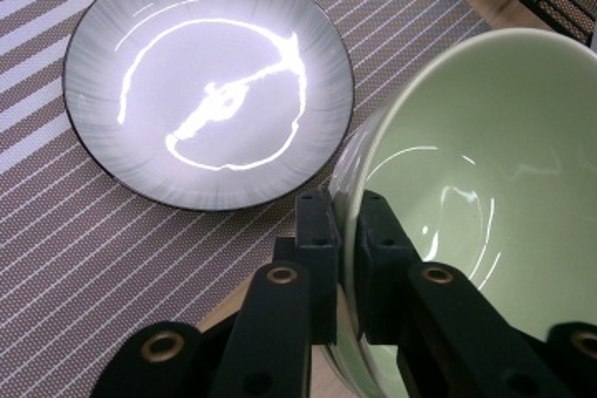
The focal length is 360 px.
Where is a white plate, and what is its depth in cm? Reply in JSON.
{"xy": [209, 80], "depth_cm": 25.4}
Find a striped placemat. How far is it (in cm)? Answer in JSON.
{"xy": [83, 262], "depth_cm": 22.1}
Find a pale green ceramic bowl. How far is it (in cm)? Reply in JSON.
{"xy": [503, 153], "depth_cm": 17.6}
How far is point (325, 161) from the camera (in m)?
0.228
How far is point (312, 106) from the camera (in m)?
0.258
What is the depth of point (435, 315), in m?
0.060
